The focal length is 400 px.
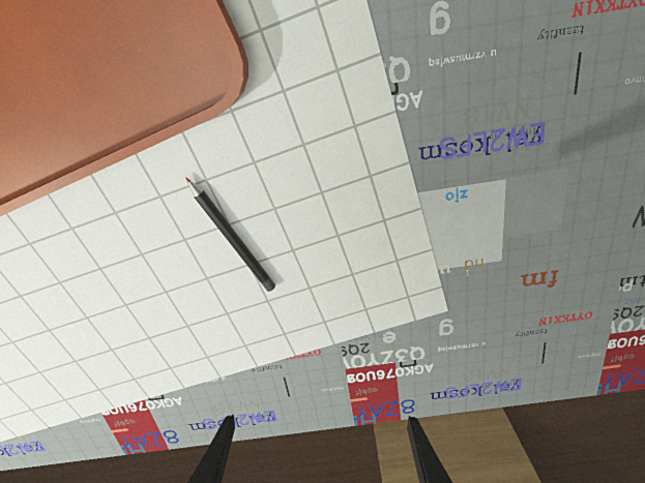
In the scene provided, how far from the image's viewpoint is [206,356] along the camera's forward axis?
292 millimetres

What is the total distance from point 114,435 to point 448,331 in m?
0.280

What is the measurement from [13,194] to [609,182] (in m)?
0.349

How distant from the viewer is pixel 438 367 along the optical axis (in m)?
0.303

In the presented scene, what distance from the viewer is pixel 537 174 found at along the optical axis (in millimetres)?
237

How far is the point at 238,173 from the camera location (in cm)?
23.2

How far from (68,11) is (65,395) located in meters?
0.264

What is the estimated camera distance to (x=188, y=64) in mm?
204

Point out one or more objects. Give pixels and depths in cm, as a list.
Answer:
- tray [103,82]: 20.7 cm
- pen [231,236]: 24.2 cm

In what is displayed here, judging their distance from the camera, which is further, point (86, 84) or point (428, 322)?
point (428, 322)

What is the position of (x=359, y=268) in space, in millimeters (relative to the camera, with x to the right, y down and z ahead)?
(24, 18, 262)

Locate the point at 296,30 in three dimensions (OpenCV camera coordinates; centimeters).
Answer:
(-1.3, -10.5, 20.1)

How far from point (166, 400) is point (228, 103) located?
0.235m

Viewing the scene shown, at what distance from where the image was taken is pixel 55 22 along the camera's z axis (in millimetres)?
194

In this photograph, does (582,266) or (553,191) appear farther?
(582,266)

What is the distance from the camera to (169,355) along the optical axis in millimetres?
291

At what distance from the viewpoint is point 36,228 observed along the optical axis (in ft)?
0.804

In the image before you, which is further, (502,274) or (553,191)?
(502,274)
